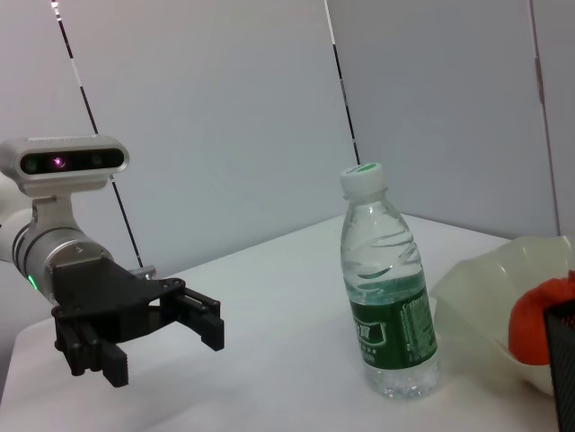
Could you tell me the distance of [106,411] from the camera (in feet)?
1.657

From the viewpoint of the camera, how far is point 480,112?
0.659 meters

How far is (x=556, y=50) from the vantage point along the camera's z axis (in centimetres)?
53.7

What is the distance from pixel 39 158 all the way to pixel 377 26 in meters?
0.560

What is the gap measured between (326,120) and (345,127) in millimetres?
38

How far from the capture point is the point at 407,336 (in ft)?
1.303

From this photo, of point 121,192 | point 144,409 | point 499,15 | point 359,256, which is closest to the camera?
point 359,256

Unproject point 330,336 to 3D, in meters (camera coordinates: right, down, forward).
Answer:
(0.036, 0.118, 0.542)

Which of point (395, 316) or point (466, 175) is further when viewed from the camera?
point (466, 175)

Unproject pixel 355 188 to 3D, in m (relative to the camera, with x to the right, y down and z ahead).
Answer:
(0.044, -0.020, 0.385)

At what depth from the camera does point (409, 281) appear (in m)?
0.391

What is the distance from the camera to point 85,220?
826 millimetres

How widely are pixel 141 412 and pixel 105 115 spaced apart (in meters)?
0.478

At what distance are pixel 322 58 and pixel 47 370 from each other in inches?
24.16

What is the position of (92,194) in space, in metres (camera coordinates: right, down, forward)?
(-0.302, -0.034, 0.822)

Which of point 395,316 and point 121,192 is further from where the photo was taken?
point 121,192

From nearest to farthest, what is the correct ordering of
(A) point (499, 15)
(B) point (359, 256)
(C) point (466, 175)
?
(B) point (359, 256) < (A) point (499, 15) < (C) point (466, 175)

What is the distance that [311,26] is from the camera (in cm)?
89.0

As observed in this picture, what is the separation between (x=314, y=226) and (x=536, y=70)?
456mm

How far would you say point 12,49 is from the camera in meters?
0.756

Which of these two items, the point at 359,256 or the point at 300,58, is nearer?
the point at 359,256

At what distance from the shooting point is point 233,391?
485 millimetres
